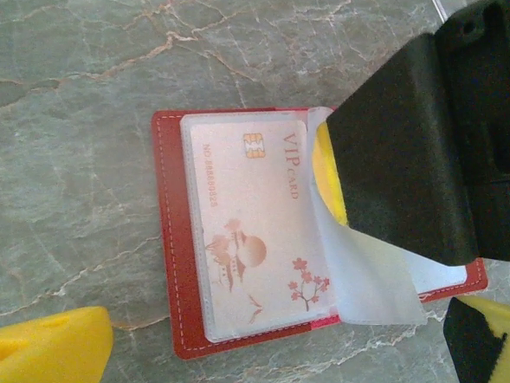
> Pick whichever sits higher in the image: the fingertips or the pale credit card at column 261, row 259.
The pale credit card at column 261, row 259.
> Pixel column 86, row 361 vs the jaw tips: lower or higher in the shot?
Lower.
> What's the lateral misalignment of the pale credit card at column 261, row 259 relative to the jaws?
0.7 centimetres left.
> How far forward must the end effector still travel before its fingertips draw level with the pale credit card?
4.6 centimetres.
